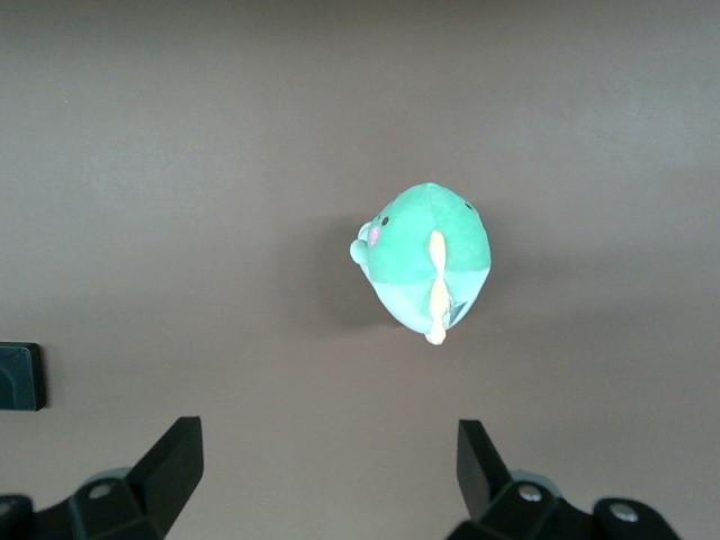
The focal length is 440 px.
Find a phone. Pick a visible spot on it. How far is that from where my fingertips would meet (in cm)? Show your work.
Where the fingertips would meet: pixel (334, 430), depth ≈ 16.4 cm
Phone: pixel (21, 376), depth ≈ 52.8 cm
Ahead = object depth − fingertip depth = 52.8 − 16.4 = 36.4 cm
Right of the fingertips ≈ -40.7 cm
Down from the fingertips ≈ 6.8 cm
Total distance = √(ahead² + right² + down²) = √(36.4² + (-40.7)² + 6.8²) = 55.0 cm
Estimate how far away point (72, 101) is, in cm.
48.9
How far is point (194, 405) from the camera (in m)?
0.55
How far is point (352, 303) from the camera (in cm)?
52.3
